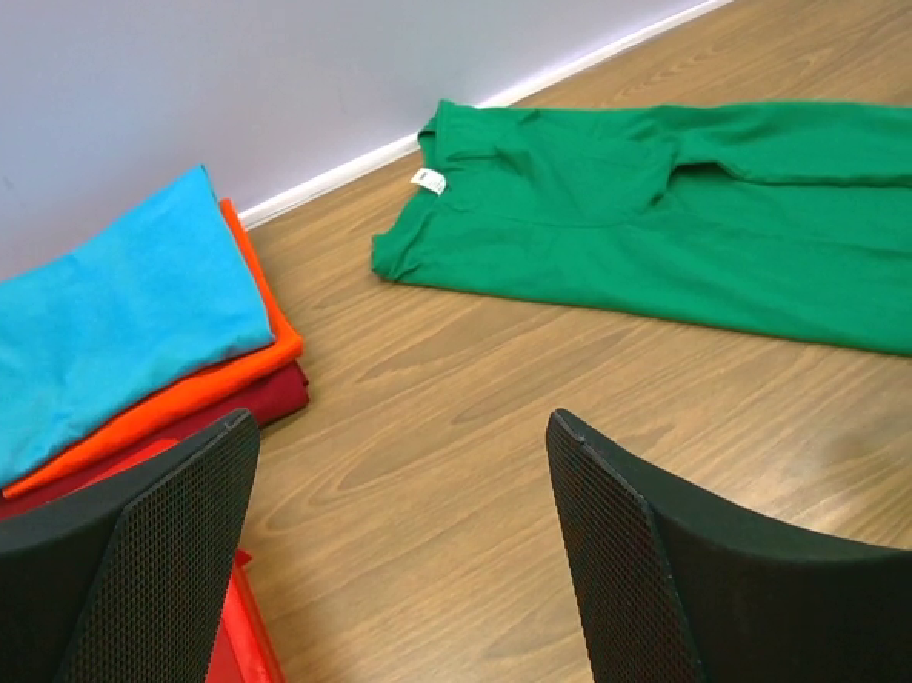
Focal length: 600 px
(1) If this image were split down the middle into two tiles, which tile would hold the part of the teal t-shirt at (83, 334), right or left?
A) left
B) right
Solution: A
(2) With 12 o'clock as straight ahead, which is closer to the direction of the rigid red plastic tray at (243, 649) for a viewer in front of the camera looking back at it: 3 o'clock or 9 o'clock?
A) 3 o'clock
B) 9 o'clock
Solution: A
